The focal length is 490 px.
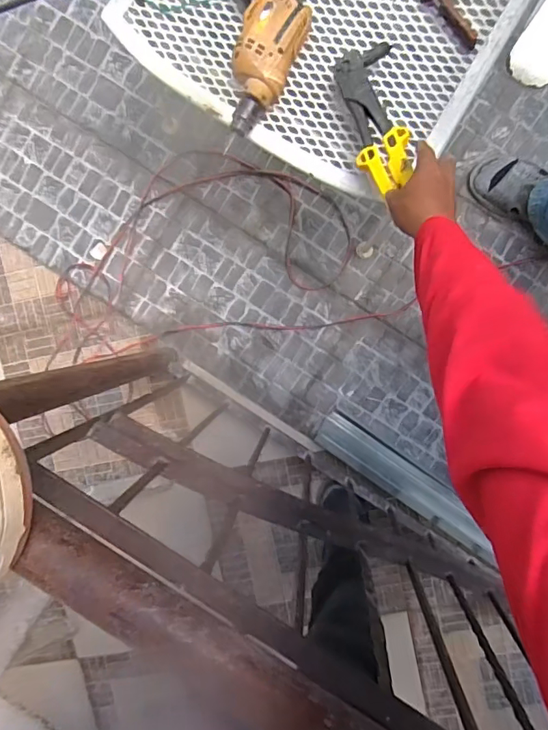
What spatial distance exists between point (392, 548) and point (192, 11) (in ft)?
2.916

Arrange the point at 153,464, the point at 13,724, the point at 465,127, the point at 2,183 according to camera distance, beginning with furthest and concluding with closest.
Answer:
the point at 13,724
the point at 2,183
the point at 465,127
the point at 153,464

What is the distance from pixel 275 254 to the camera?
1068mm

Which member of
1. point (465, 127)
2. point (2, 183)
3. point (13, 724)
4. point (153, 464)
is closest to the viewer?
point (153, 464)

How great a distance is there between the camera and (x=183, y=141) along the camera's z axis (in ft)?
3.415

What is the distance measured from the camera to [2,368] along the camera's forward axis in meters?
1.170

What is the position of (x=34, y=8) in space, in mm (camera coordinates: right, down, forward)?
(-516, -768, 1045)

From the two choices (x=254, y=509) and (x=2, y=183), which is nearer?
(x=254, y=509)

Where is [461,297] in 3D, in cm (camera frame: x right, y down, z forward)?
(14.6, -5.3, 38.0)

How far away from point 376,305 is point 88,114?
763mm

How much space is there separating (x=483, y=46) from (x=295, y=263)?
0.509m

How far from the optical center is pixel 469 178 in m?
0.995

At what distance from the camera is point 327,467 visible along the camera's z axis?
1094 millimetres

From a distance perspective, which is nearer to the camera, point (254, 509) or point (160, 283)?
point (254, 509)

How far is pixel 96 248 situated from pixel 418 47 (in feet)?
2.490

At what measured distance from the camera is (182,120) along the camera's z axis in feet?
3.390

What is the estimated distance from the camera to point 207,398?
3.546 feet

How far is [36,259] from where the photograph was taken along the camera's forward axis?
113.0 centimetres

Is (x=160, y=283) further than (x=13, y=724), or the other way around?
(x=13, y=724)

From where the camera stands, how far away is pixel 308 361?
1104 millimetres

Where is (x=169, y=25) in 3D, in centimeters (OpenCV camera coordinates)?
(-15.3, -49.6, 71.1)

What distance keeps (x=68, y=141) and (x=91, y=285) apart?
32.2 cm

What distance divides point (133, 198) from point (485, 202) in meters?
0.751
